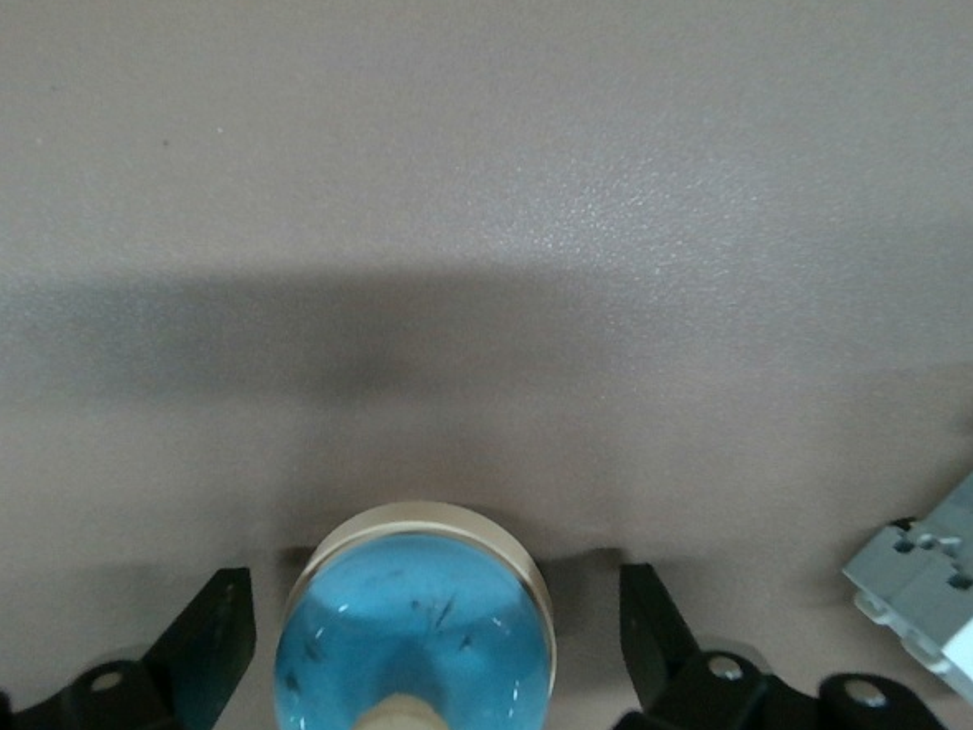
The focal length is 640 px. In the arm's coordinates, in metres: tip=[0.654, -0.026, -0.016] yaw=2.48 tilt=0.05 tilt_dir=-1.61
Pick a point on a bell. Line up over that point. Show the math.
Bell: pixel (417, 641)
Where the gripper would land: (435, 578)
Error right in the image ≈ 0.000 m
Error up in the image ≈ 0.006 m (as if seen from straight overhead; perspective puts the point's pixel below the landing spot)
Image right, in the arm's axes = (cos(yaw), sin(yaw)) = (cos(2.48), sin(2.48)) = (-0.789, 0.614)
Image up, in the arm's axes = (-sin(yaw), cos(yaw)) = (-0.614, -0.789)
Move = error right * image right + error up * image up = 0.000 * (-0.789, 0.614) + 0.006 * (-0.614, -0.789) = (-0.004, -0.005) m
Target = tip + move = (0.654, -0.026) + (-0.004, -0.005) = (0.650, -0.031) m
Length of the move = sqrt((-0.004)^2 + (-0.005)^2) = 0.006 m
Lined up before the move (within 0.02 m)? 0.006 < 0.02, so yes
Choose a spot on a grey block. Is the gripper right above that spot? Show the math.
Grey block: pixel (937, 583)
Where the gripper would land: (435, 578)
Error right in the image ≈ 0.104 m
Error up in the image ≈ 0.013 m
Image right, in the arm's axes = (cos(yaw), sin(yaw)) = (cos(2.48), sin(2.48)) = (-0.789, 0.614)
Image up, in the arm's axes = (-sin(yaw), cos(yaw)) = (-0.614, -0.789)
Move = error right * image right + error up * image up = 0.104 * (-0.789, 0.614) + 0.013 * (-0.614, -0.789) = (-0.090, 0.054) m
Target = tip + move = (0.654, -0.026) + (-0.090, 0.054) = (0.564, 0.028) m
Length of the move = sqrt((-0.090)^2 + 0.054^2) = 0.105 m
Lined up (within 0.02 m)? 0.105 >= 0.02, so no
